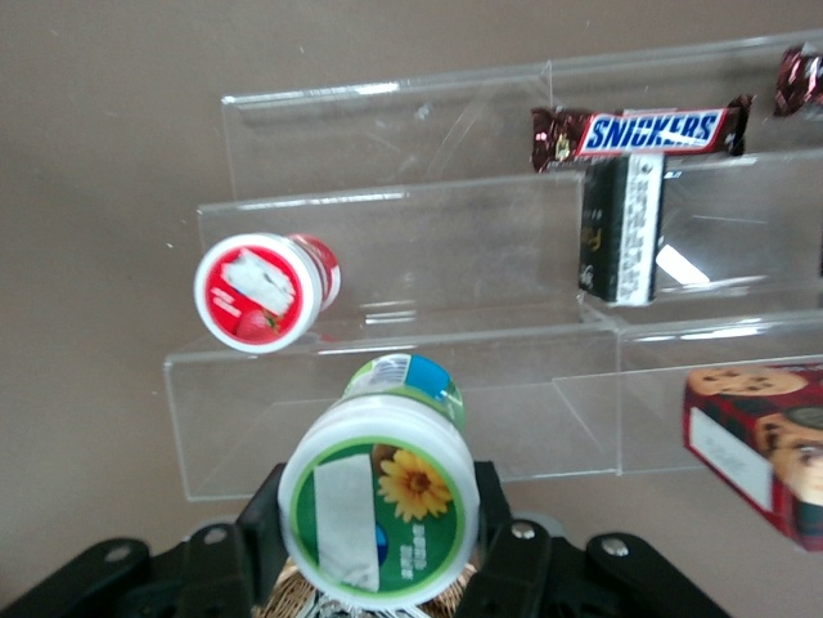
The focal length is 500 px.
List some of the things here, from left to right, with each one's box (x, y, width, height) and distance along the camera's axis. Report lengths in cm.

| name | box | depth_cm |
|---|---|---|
| clear acrylic display rack | [166, 32, 657, 468] | 38.2 |
| snickers bar | [532, 95, 220, 76] | 33.4 |
| red cookie box | [683, 363, 140, 188] | 18.8 |

